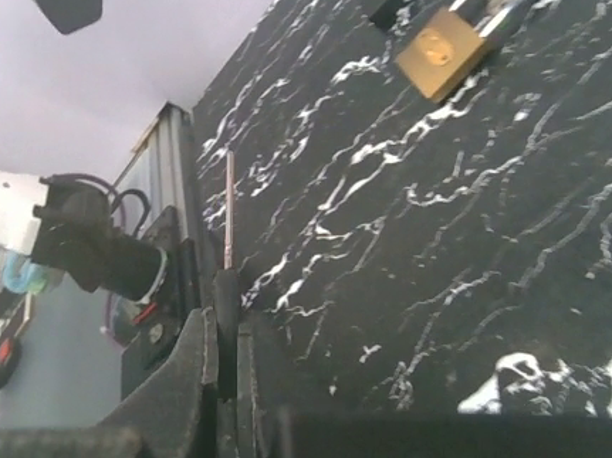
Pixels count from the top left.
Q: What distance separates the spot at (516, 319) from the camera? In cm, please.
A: 31.4 cm
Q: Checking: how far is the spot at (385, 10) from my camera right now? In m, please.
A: 0.514 m
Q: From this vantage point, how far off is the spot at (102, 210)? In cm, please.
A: 57.6 cm
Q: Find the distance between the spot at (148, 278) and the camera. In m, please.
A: 0.607 m
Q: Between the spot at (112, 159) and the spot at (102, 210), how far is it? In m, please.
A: 0.351 m
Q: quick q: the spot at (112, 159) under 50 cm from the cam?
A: No
